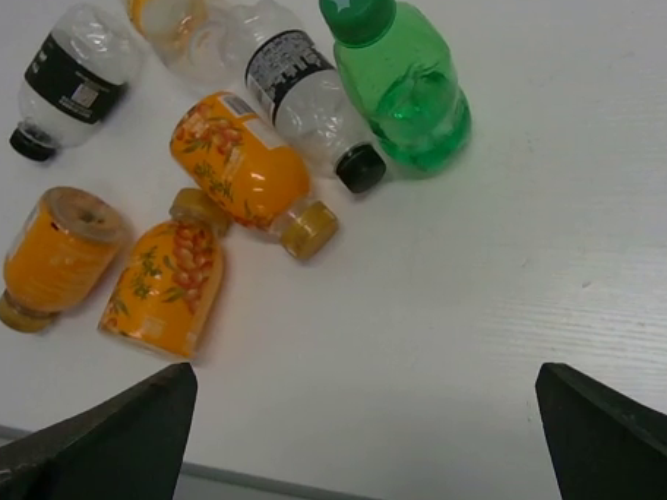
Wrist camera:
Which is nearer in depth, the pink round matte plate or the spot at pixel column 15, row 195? not in view
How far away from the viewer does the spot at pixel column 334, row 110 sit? roughly 38.1 cm
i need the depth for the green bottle roughly 28.7 cm
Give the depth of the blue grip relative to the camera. not in frame
